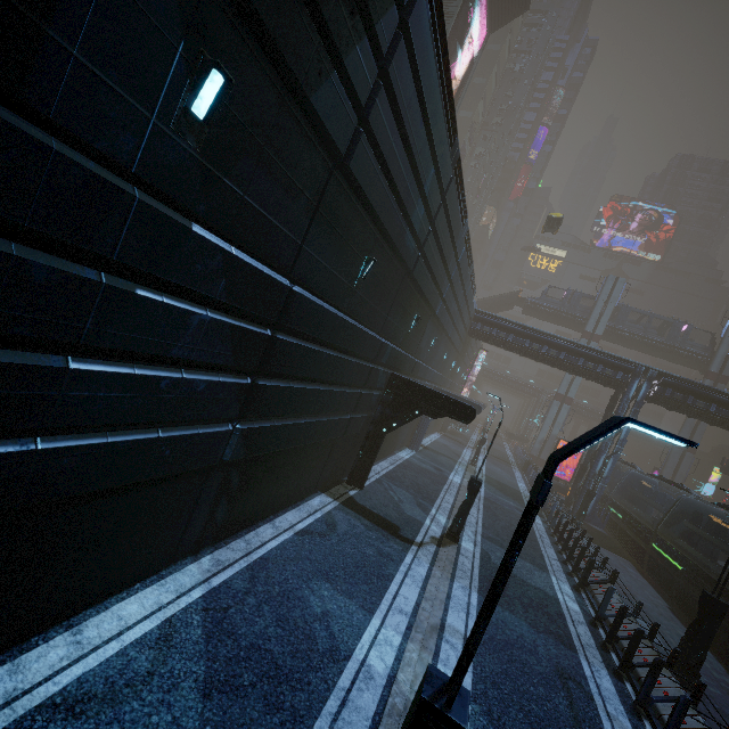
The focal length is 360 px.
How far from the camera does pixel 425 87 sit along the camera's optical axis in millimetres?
8195

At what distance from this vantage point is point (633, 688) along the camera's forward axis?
9180 mm

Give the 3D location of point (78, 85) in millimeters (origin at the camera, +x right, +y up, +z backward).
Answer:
(-2490, 2421, -3168)

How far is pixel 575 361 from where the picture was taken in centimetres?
2792

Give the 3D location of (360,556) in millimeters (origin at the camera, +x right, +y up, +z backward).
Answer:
(-111, -5323, -10109)

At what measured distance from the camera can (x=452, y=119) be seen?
38.4 feet

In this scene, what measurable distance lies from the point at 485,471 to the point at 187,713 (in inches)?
1130

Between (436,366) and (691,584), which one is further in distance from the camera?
(436,366)

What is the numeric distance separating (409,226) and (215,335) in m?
7.34

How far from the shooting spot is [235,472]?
7.75 metres

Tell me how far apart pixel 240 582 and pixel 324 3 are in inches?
385

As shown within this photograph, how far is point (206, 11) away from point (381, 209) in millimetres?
5139

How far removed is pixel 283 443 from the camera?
28.6 feet

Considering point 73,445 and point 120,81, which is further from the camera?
point 73,445

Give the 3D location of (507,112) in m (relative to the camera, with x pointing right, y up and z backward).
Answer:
(30.39, 53.64, -77.50)

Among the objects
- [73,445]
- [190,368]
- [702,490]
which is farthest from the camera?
[702,490]

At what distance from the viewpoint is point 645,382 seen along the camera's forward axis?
26.3 metres

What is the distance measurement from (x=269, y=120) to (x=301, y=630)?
8.58 meters

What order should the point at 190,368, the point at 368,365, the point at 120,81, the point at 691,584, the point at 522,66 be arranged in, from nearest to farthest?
1. the point at 120,81
2. the point at 190,368
3. the point at 368,365
4. the point at 691,584
5. the point at 522,66

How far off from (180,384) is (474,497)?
11578 mm

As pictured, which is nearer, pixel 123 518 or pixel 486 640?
pixel 123 518

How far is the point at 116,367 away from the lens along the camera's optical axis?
4289 millimetres

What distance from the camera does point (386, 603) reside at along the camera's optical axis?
8.62m
